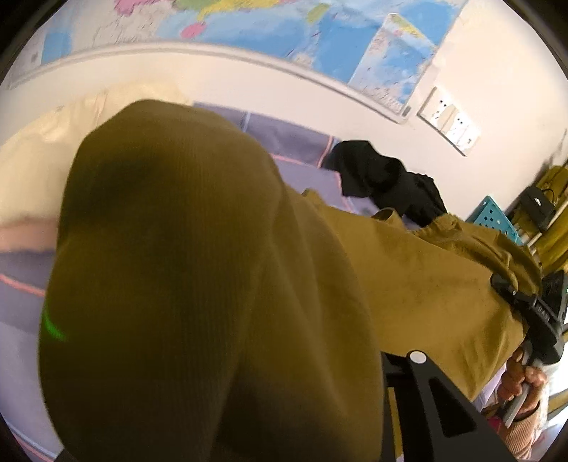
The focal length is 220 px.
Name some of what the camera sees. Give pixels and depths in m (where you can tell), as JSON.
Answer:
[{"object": "purple plaid sheet", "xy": [291, 142], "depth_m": 0.391}, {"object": "mustard corduroy garment", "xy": [198, 284]}, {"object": "black garment", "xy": [384, 181], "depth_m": 0.380}, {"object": "map", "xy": [319, 34]}, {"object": "teal crate", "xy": [495, 220]}, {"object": "cream pillow", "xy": [34, 170]}]

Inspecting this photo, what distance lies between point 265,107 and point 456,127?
1.560 ft

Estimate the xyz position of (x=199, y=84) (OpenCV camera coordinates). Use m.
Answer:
(-0.146, -0.257, 0.299)

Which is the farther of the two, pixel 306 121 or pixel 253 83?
pixel 306 121

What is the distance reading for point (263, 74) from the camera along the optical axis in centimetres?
30.5

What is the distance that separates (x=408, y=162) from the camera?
1.550ft

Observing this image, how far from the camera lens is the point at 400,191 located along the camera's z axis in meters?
0.353

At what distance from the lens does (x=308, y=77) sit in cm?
31.8

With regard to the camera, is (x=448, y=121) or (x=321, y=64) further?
(x=448, y=121)

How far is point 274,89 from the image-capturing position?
0.330m

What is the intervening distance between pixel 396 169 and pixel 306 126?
0.196 m

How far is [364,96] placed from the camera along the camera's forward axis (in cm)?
34.7

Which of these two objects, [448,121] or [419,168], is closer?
[448,121]

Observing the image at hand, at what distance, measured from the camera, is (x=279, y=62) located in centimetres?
29.1

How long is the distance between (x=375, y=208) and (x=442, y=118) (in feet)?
1.050

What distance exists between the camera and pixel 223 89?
0.317 meters

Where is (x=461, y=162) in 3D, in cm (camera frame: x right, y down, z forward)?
(52.5, -21.6, 47.0)

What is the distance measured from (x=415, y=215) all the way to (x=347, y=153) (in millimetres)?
188
